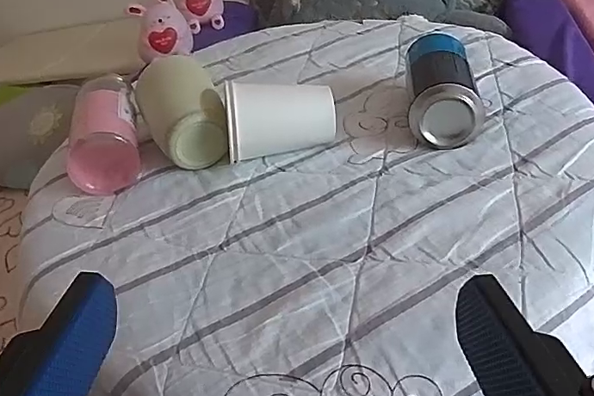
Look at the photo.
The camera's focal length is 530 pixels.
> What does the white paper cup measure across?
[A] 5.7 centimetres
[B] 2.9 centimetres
A
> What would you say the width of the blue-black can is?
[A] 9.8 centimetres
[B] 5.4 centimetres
B
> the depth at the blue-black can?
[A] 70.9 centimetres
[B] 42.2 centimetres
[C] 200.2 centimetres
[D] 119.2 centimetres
B
